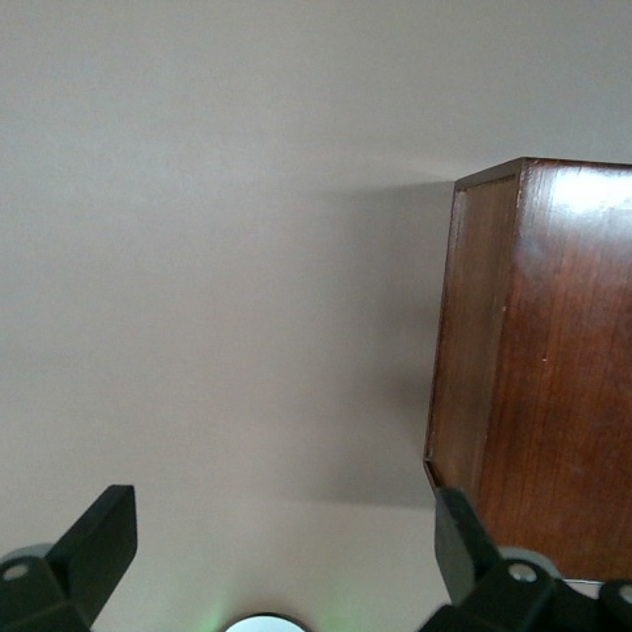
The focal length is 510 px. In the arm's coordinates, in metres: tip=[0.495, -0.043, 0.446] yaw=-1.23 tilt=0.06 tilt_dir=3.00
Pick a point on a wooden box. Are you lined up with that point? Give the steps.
Wooden box: at (581, 424)
Going straight down, the gripper lands at: (320, 319)
Offset right in the picture ~ 0.213 m
Offset up in the picture ~ -0.058 m
Picture right, in the arm's axes = (cos(yaw), sin(yaw)) = (cos(-1.23), sin(-1.23)) = (0.334, -0.942)
Picture up, in the arm's axes = (-sin(yaw), cos(yaw)) = (0.942, 0.334)
Move = offset right * picture right + offset up * picture up = 0.213 * (0.334, -0.942) + (-0.058) * (0.942, 0.334) = (0.017, -0.220) m
Goal = tip + move = (0.495, -0.043) + (0.017, -0.220) = (0.512, -0.263) m
Distance to move = sqrt(0.017**2 + (-0.220)**2) = 0.221 m
Lined up (within 0.02 m)? 0.221 >= 0.02, so no
